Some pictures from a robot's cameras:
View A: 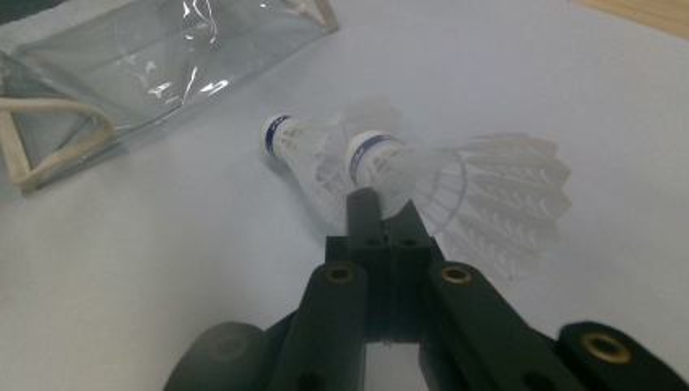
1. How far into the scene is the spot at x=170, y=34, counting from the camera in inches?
about 12.2 inches
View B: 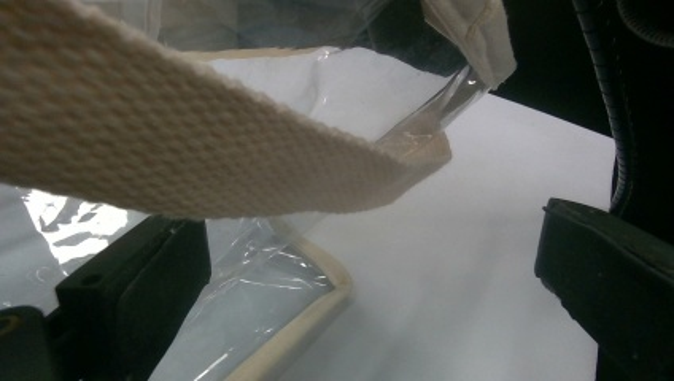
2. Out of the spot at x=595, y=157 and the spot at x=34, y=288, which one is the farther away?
the spot at x=595, y=157
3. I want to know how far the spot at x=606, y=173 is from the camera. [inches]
about 16.1 inches
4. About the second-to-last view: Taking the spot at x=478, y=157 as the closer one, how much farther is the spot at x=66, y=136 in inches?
about 4.2 inches
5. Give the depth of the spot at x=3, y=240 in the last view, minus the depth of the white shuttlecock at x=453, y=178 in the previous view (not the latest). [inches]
1.4 inches
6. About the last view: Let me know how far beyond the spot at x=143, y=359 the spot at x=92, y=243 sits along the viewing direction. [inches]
about 4.9 inches
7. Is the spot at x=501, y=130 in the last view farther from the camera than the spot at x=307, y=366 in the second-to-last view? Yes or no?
yes
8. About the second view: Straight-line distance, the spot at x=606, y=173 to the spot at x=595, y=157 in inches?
about 1.7 inches
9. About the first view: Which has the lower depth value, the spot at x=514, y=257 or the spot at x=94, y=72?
the spot at x=514, y=257
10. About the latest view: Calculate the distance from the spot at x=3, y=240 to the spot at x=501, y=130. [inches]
about 19.5 inches
